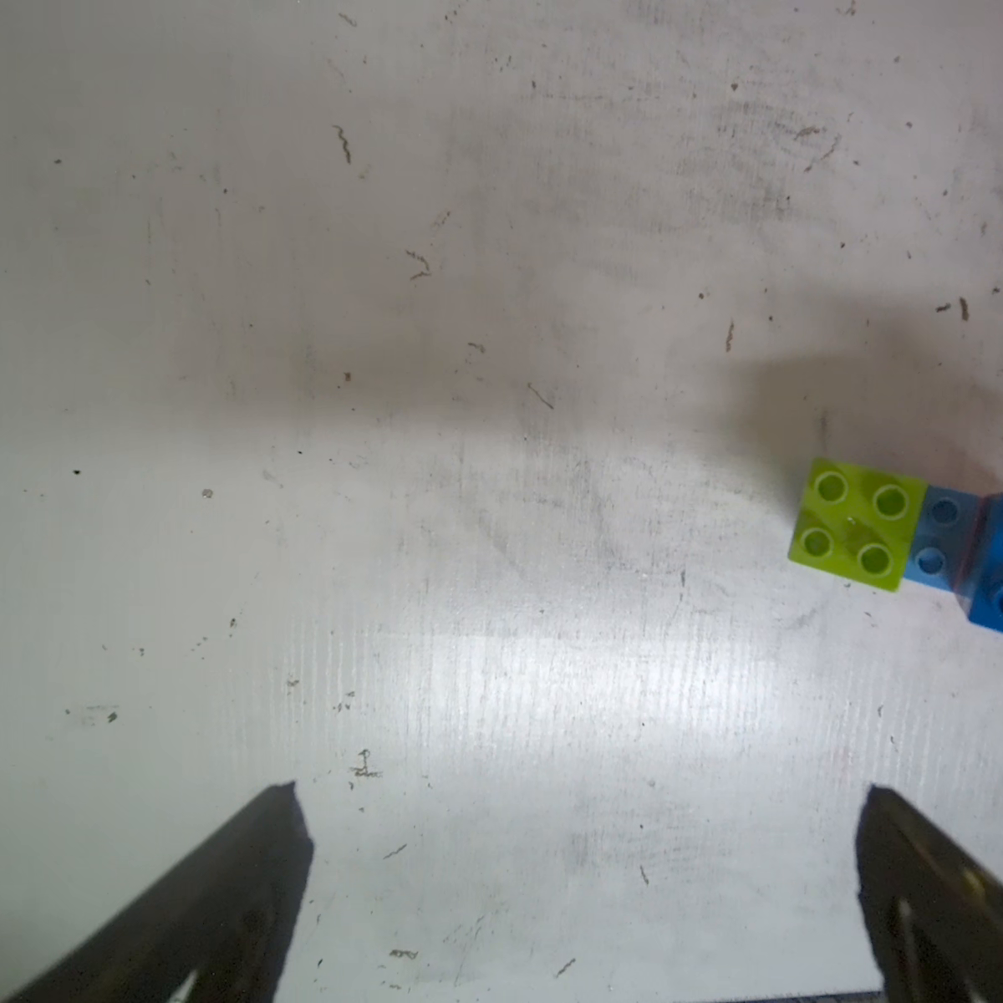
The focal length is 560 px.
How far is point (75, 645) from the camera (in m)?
0.195
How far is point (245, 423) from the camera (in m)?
0.193
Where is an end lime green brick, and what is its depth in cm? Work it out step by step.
Position in the image: (859, 503)
Endpoints: (843, 576), (870, 468)
Apparent span = sqrt((870 - 843)**2 + (576 - 468)**2) = 111 px
Actual span ~ 3.4 cm
Depth = focal length * actual span / apparent span = 560 * 3.4 / 111 = 17.2 cm
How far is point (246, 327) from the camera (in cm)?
18.9
